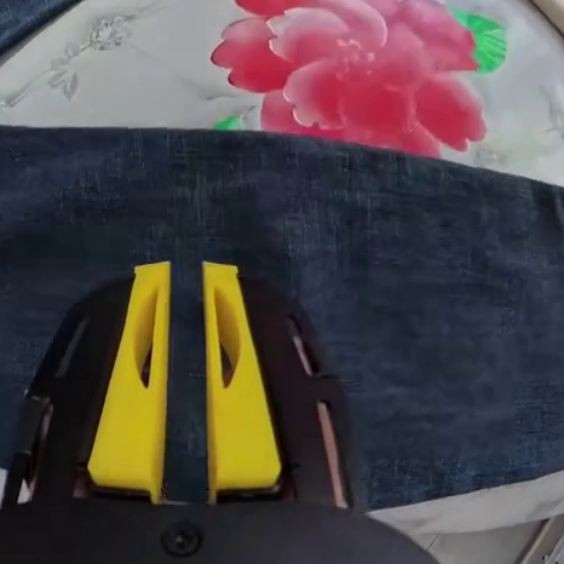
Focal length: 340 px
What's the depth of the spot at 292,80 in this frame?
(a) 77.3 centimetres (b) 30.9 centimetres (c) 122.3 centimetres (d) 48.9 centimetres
(b)
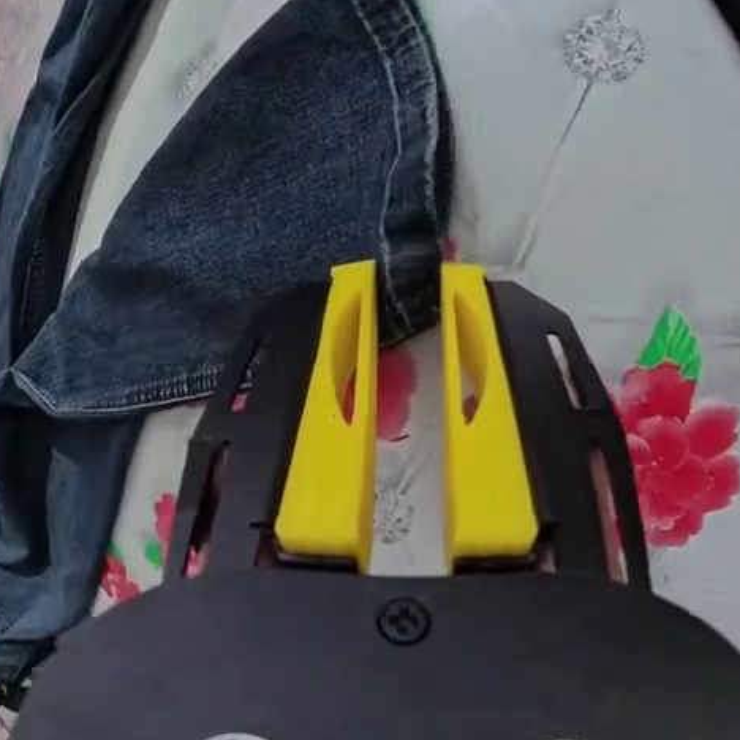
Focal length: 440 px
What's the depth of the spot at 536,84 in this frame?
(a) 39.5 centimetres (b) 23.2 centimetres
(b)
